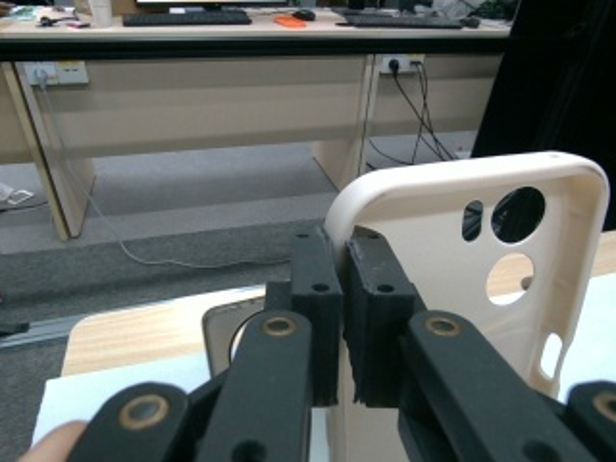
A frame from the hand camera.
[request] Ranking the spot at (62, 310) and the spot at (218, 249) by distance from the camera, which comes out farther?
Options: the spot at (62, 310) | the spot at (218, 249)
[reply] the spot at (218, 249)
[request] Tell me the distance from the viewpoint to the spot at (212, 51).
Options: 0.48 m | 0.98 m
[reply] 0.98 m
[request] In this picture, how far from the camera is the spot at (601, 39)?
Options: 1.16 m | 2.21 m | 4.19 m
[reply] 1.16 m
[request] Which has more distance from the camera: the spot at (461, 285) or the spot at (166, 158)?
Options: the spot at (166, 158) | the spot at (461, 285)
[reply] the spot at (166, 158)
